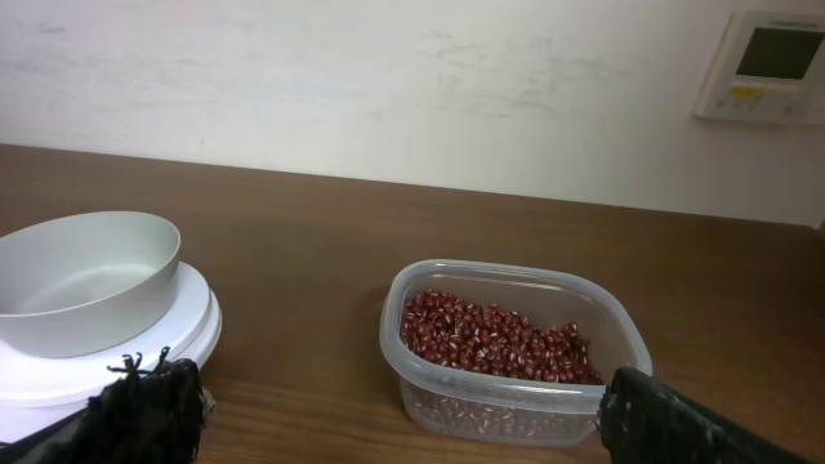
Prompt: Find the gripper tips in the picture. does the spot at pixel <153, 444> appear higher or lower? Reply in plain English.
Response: The spot at pixel <153, 444> is lower in the picture.

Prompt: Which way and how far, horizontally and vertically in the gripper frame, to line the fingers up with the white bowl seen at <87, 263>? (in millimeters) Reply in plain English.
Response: To line the gripper up with the white bowl seen at <87, 263> in its own frame, it should move 247 mm left and 82 mm down.

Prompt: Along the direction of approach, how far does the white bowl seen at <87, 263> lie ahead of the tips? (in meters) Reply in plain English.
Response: Moving straight along its axis, the tool tip reaches the level of the white bowl seen at <87, 263> after 0.204 m.

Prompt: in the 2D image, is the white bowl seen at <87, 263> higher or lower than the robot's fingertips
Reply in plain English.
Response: The white bowl seen at <87, 263> is higher in the 2D image.

